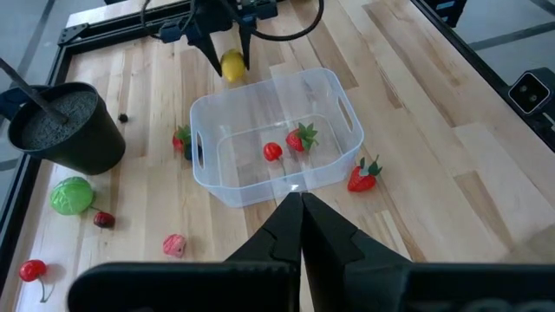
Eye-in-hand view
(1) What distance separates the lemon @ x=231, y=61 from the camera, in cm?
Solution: 45.6 centimeters
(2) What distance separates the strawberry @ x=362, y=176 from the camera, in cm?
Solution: 34.8 centimeters
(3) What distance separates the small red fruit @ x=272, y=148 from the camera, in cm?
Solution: 39.0 centimeters
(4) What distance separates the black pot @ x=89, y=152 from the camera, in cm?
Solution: 38.5 centimeters
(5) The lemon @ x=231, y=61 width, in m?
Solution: 0.037 meters
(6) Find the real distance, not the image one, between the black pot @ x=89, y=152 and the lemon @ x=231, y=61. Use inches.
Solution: 9.8 inches
